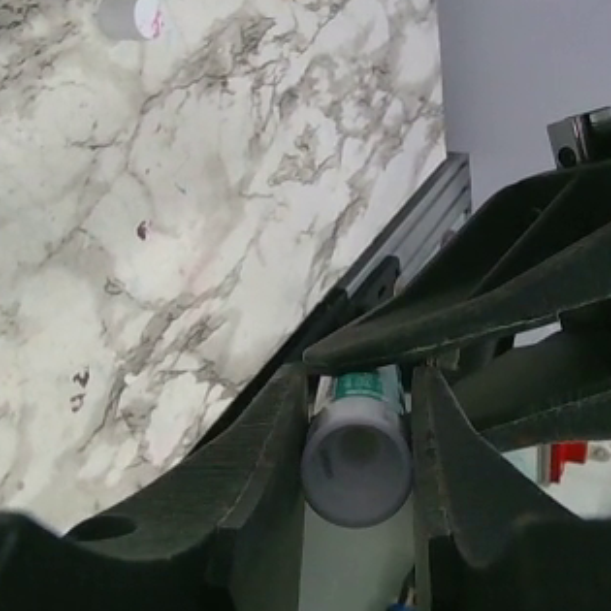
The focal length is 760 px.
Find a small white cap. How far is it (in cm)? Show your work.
Position in the image: (128, 18)
Opposite edges: (96, 16), (161, 16)
Size in pixels = 161 - 96 = 65 px
Actual size ≈ 2.9 cm
Distance = focal length · actual size / size in pixels = 760 · 2.9 / 65 = 33.9 cm
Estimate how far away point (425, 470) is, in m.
0.096
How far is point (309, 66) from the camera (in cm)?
52.2
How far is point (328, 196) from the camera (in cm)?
57.6
